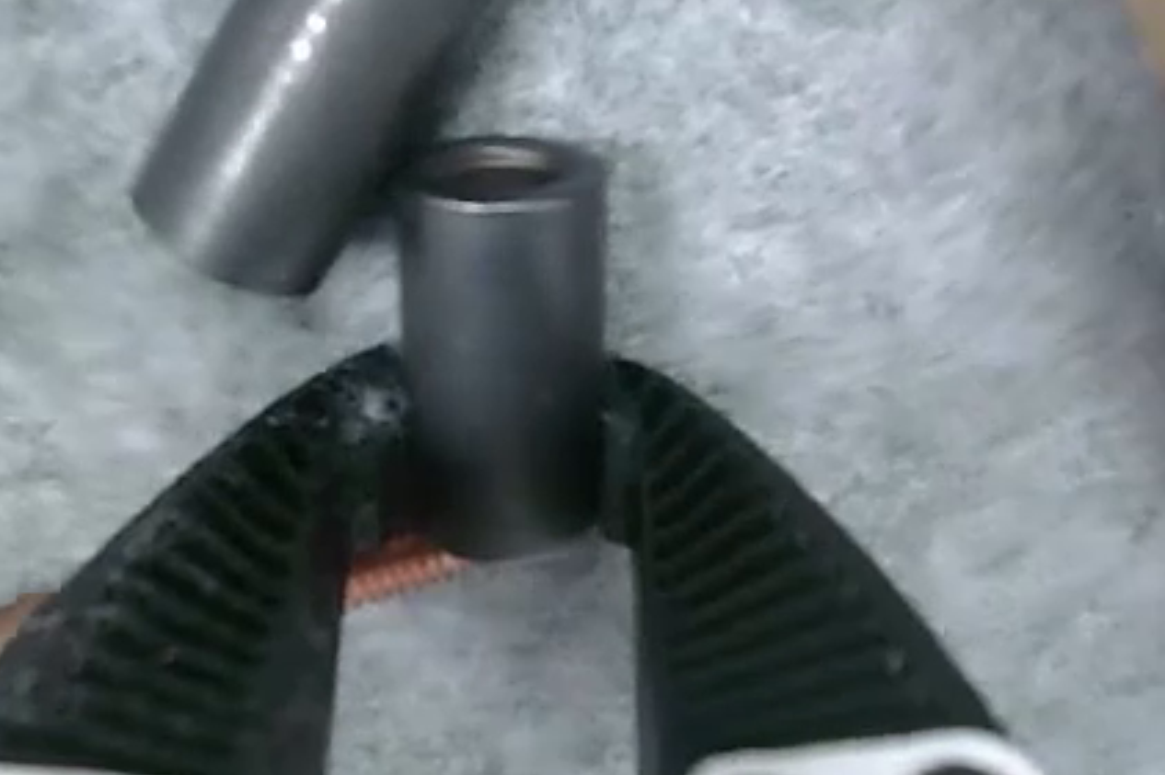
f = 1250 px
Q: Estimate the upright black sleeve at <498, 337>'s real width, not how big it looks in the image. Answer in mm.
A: Something like 17 mm.
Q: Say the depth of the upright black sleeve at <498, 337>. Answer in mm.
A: Its depth is about 100 mm.
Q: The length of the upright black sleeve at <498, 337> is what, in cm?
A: Best guess, 3.6 cm.
